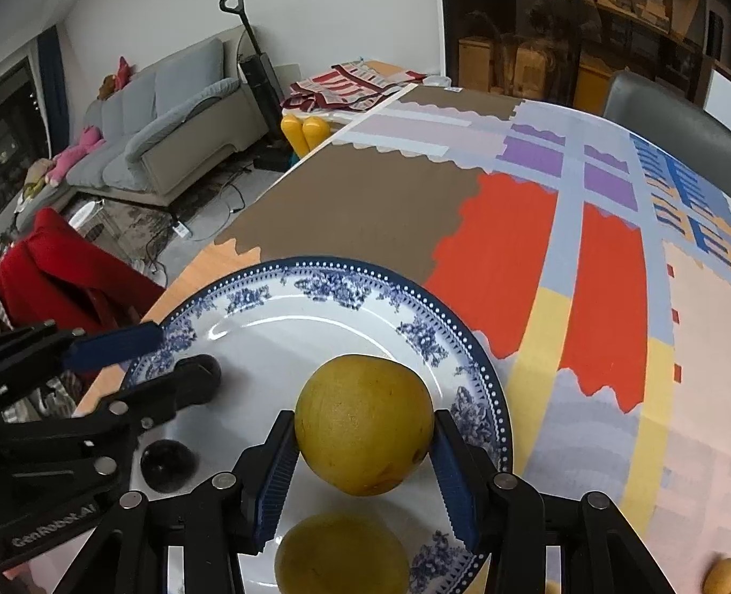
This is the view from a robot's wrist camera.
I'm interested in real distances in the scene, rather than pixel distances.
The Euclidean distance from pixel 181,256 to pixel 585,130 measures 160.3 centimetres.
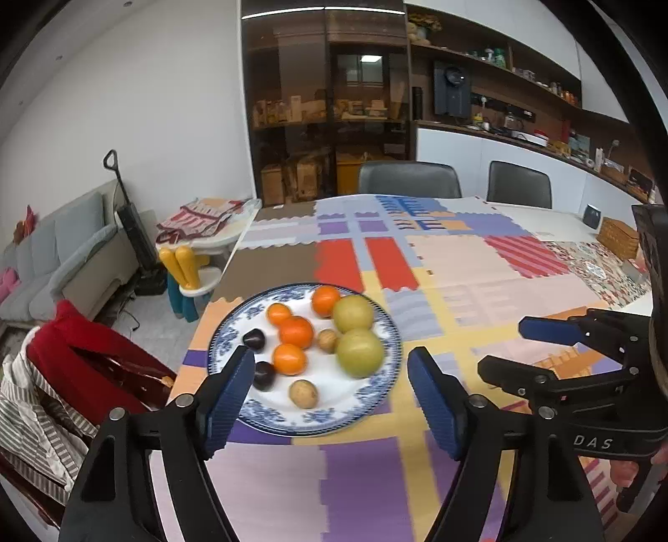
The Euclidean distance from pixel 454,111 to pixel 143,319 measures 245.8 centimetres.
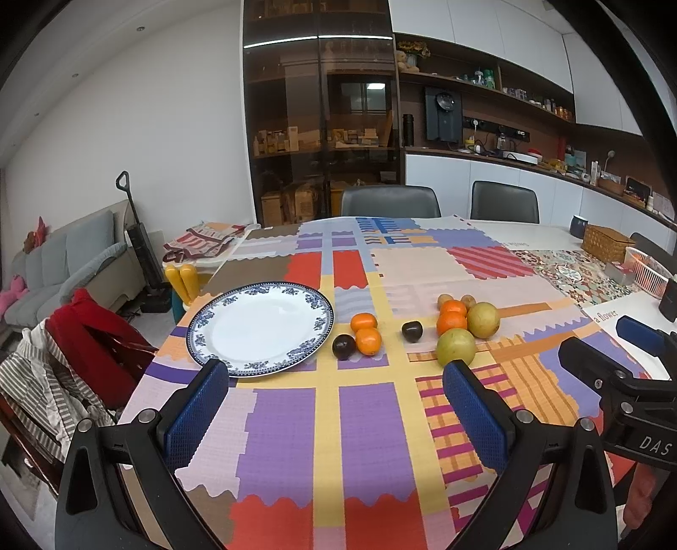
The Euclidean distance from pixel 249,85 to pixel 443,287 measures 141.8 centimetres.
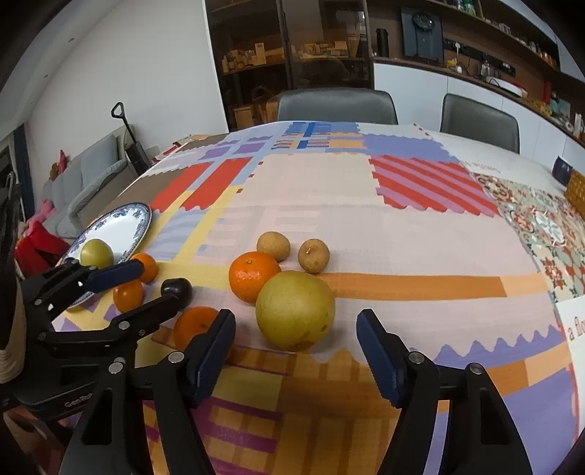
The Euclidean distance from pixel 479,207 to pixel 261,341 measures 31.1 centimetres.
